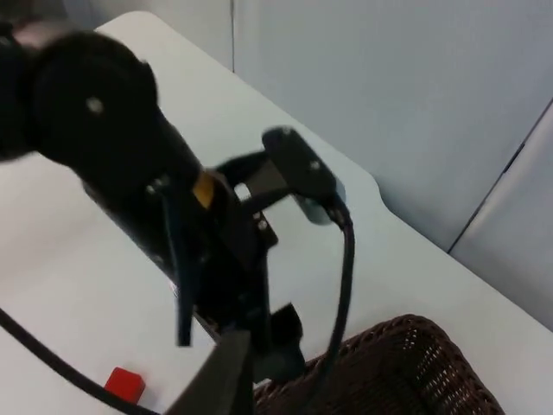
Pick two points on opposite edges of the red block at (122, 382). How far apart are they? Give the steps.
Real size: about 3.5 cm
Edges: (109, 376), (142, 392)
Size in pixels = sqrt((142 - 109)^2 + (392 - 376)^2) = 37 px
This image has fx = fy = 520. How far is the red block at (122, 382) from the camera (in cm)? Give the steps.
Distance = focal length * real size / size in pixels = 520 * 3.5 / 37 = 49.2 cm
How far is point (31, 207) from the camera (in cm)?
64.7
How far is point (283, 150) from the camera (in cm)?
32.9
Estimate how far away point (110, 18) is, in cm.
94.3
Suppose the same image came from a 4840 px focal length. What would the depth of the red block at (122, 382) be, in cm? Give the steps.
Distance = focal length * real size / size in pixels = 4840 * 3.5 / 37 = 457.8 cm
